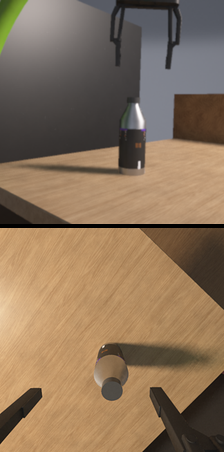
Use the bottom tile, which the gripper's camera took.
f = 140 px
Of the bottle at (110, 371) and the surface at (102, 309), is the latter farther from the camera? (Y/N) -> Y
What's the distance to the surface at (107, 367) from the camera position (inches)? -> I'd estimate 8.9 inches.
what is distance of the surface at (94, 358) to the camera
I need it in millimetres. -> Estimated at 366 millimetres.
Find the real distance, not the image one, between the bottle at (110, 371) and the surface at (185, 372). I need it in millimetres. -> Approximately 261 millimetres.
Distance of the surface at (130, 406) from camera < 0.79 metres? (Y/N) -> Y
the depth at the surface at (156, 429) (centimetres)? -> Depth: 41.6 centimetres.
